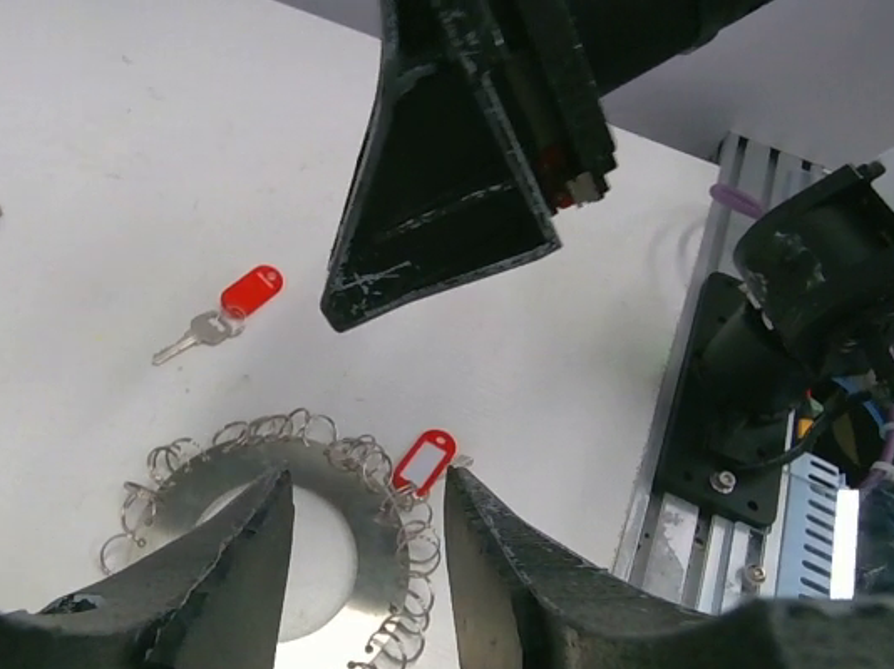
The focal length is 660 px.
Input: How far would the fingers have to move in a straight line to touch the red-tagged key @ (x=263, y=281)? Tell me briefly.
Output: Estimated at 30.6cm.
Input: quick check: the silver key @ (x=211, y=328) left or right of the tool tip
Tell me briefly.
Output: Left, judging by the image.
Input: If the hand keeps moving straight where it points, how far until the fingertips are level with the silver key @ (x=211, y=328)? Tell me briefly.
Output: Around 21.6cm forward.
